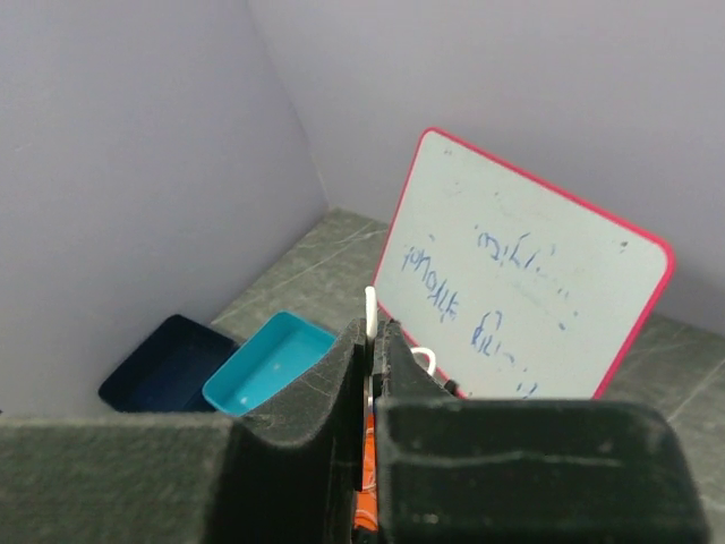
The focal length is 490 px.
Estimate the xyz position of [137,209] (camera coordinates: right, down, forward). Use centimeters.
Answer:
(-36.0, -10.1, 81.1)

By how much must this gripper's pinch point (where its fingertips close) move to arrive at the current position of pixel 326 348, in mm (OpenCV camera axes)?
(-62, 108, 666)

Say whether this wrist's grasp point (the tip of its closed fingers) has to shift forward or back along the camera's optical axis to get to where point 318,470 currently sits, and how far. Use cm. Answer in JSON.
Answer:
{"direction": "back", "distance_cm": 9.9}

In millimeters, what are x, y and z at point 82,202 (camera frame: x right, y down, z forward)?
(-412, -103, 747)

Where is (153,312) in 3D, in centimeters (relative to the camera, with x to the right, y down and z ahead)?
(-36.6, 7.1, 88.8)

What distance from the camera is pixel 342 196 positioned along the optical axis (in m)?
1.06

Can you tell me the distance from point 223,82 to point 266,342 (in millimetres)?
448

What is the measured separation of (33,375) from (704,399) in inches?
37.13

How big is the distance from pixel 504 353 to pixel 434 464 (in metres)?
0.59

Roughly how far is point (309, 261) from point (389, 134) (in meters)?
0.31

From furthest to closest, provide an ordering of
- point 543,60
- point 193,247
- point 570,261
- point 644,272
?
point 193,247, point 543,60, point 570,261, point 644,272

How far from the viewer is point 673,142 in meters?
0.51

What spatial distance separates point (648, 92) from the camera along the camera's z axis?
0.49 m

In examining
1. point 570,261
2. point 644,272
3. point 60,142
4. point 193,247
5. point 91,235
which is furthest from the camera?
point 193,247

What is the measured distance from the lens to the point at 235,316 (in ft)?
3.09

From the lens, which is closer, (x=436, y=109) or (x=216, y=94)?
(x=436, y=109)

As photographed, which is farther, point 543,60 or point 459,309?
point 459,309

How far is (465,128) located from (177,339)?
24.66 inches

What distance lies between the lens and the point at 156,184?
2.695 ft

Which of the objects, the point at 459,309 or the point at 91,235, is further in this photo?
the point at 91,235

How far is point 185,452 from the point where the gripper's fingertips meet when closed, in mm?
118

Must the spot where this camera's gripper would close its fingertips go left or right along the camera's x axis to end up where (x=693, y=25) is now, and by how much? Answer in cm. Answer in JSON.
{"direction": "right", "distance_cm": 30.2}

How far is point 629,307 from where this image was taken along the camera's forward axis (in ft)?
1.50

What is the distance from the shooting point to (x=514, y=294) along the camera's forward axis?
57.8 centimetres

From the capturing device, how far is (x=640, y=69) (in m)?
0.49

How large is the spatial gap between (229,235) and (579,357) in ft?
2.22

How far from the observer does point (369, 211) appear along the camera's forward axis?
40.58 inches
